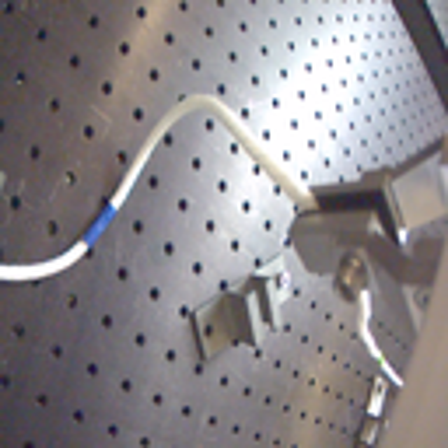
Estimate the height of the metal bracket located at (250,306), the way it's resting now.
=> 0.029 meters
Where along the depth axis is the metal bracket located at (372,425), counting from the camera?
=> 0.385 meters
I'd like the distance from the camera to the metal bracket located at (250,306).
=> 0.246 meters
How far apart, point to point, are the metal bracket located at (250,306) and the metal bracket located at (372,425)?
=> 0.248 meters
